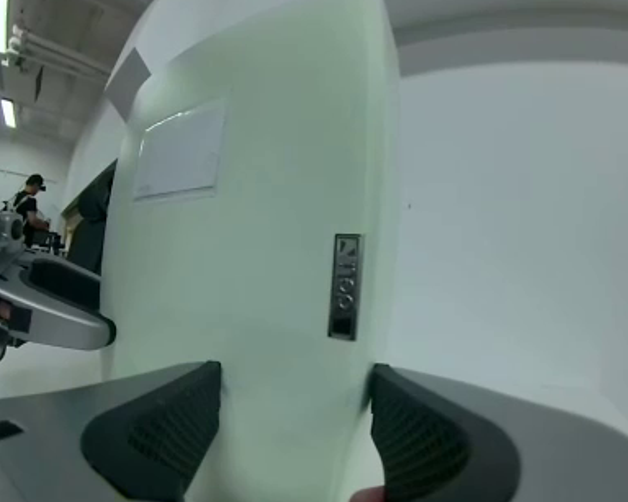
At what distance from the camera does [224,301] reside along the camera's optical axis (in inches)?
3.91

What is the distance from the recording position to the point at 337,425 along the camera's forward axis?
7.7 cm

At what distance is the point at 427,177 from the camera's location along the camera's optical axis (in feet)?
1.334

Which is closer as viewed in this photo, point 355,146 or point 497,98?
point 355,146

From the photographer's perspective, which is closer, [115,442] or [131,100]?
[115,442]

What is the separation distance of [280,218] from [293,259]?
0.056 feet

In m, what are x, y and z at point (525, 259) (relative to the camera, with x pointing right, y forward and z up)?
(0.324, 0.315, -0.015)

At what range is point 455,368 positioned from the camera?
356 mm

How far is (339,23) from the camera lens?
0.089 metres

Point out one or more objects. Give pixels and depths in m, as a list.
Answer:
- slab (249,290): 0.096 m

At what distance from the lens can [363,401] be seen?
0.271 feet

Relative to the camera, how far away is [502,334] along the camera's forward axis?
323 mm

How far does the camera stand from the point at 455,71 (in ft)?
1.240

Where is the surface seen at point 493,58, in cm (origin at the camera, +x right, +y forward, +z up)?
(34.7, 33.7, 36.2)

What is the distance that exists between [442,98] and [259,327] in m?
0.512

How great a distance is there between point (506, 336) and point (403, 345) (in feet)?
0.553

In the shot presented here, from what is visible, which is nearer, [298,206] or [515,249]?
[298,206]

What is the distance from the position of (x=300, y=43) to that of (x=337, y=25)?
20 millimetres
